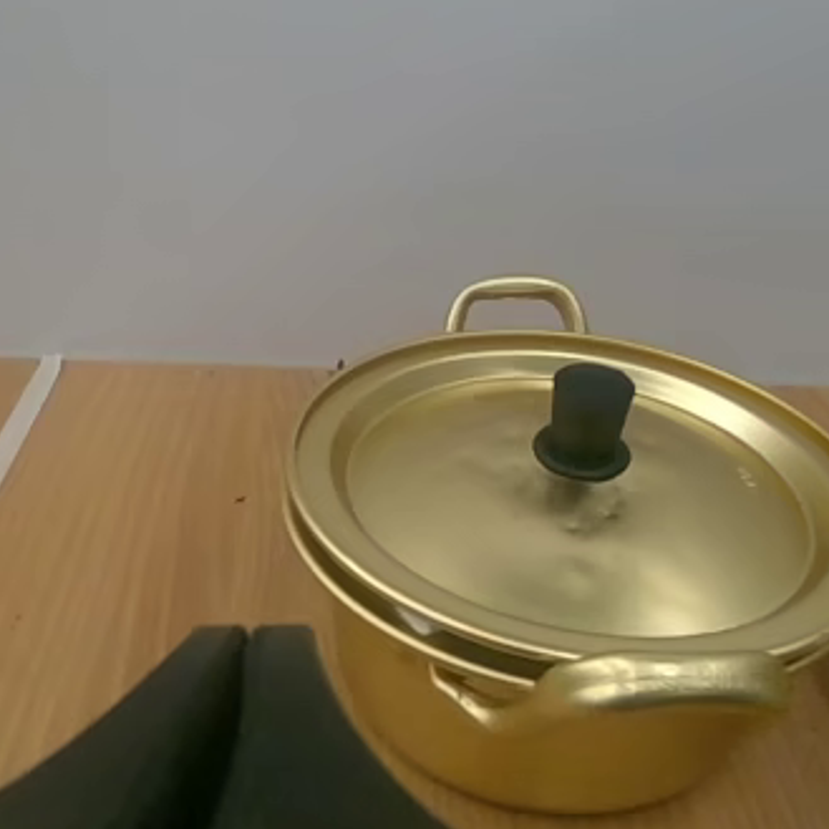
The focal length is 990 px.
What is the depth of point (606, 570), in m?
0.245
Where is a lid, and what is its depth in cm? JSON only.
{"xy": [641, 502], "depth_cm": 26.9}
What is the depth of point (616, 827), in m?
0.267
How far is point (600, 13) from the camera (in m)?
0.407
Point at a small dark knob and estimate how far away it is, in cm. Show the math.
Pixel: (580, 444)
Opposite edges: (582, 480), (586, 364)
Apparent size = √((586 − 582)² + (480 − 364)²) = 116 px
Real size ≈ 3.2 cm
Depth = focal length × real size / apparent size = 990 × 3.2 / 116 = 27.3 cm
